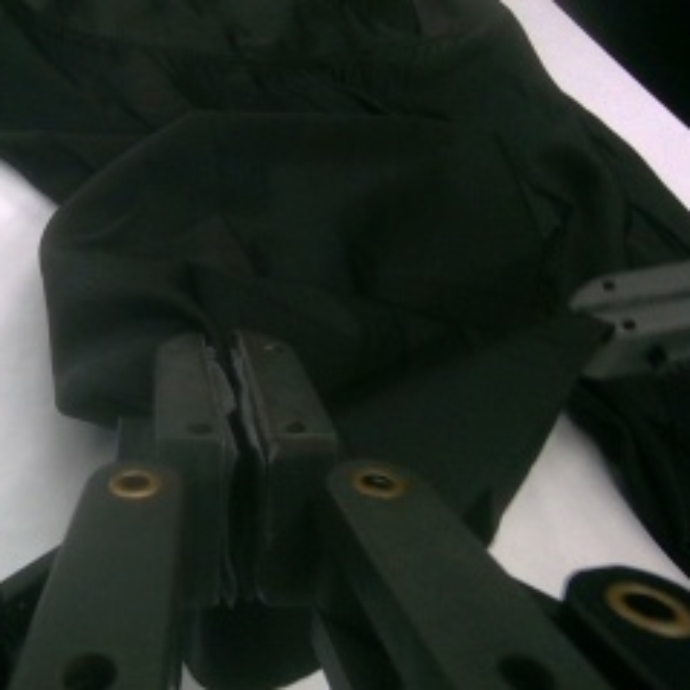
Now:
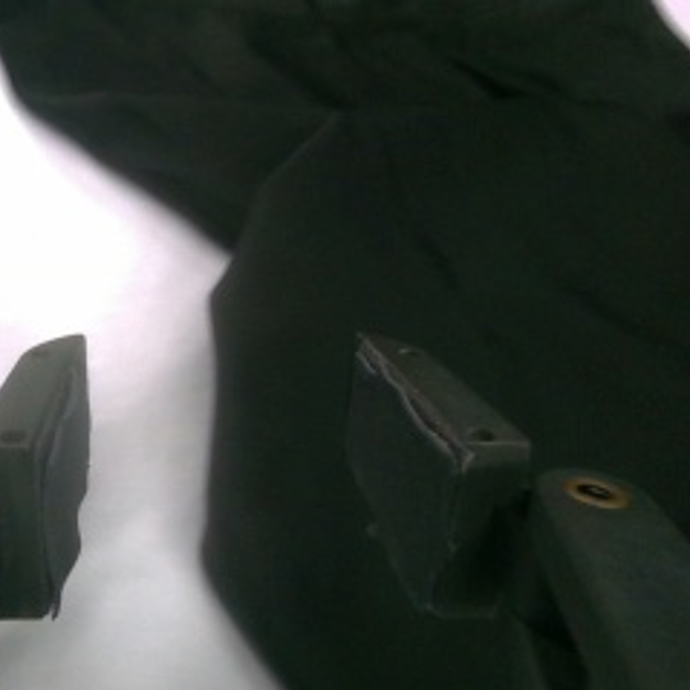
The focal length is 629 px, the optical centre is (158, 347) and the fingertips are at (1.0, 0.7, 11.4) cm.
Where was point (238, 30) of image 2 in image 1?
[164, 68]
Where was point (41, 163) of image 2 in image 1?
out of view
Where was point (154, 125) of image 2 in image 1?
[82, 154]
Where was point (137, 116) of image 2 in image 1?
[67, 146]
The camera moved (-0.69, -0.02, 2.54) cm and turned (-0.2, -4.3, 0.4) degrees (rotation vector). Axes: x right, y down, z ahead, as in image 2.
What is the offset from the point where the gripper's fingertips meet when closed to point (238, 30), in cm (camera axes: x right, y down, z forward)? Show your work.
Match in image 1: (164, 68)
Lens distortion: small
With the camera's turn undone = (164, 68) rotated by (0.2, 4.3, -0.4) degrees = (209, 64)
Disparity in y = 64 − 30 = 34 px
Pixels from centre = 64 − 347 = -283 px
Depth = (focal length × move down − pixels from centre × move ahead) / disparity = (629 × (-0.02) − (-283) × 2.54) / 34 = (-12.58 − (-718.82)) / 34 = 706.24 / 34 = 20.8 cm
Right of the camera = (x − centre x) × depth / focal length = (238 − 158) × 20.8 / 629 = 2.6 cm
Down from the camera = (y − centre y) × depth / focal length = (30 − 347) × 20.8 / 629 = -10.5 cm
Offset = (right, down, depth) − fingertips = (2.6, -10.5, 20.8) − (1.0, 0.7, 11.4) = (1.6, -11.2, 9.4) cm
If I closed now, would that point be between the fingertips? no
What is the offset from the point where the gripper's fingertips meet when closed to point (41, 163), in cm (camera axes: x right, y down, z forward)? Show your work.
Match in image 1: out of view, so can't triangulate
Depth ≈ 16.2 cm
Right of the camera = (x − centre x) × depth / focal length = (41 − 158) × 16.2 / 629 = -3.0 cm
Down from the camera = (y − centre y) × depth / focal length = (163 − 347) × 16.2 / 629 = -4.7 cm
Offset = (right, down, depth) − fingertips = (-3.0, -4.7, 16.2) − (1.0, 0.7, 11.4) = (-4.0, -5.4, 4.8) cm
If I closed now, would that point be between the fingertips? no
